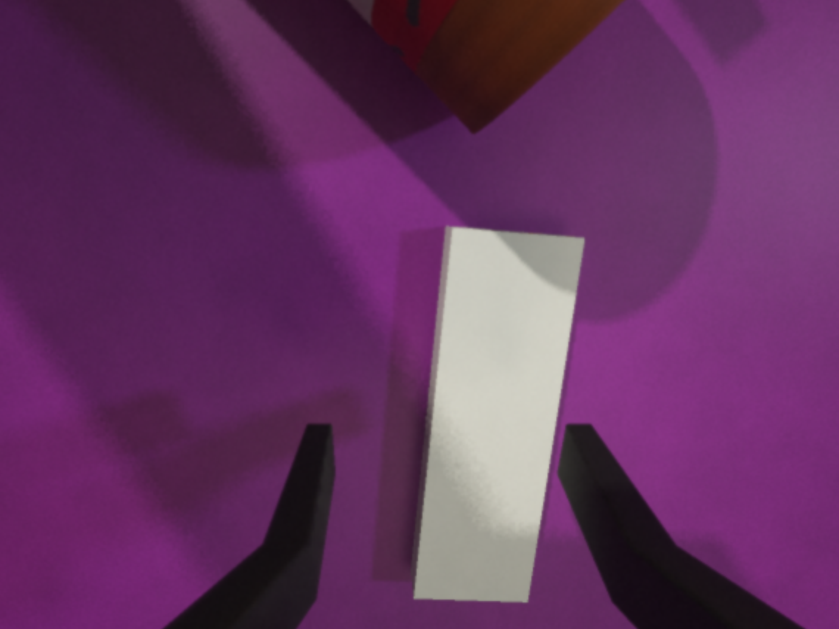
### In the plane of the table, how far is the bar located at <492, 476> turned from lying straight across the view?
85°.

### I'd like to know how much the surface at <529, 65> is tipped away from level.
52°.

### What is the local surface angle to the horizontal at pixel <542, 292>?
0°.

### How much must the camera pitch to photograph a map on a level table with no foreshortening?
15°.

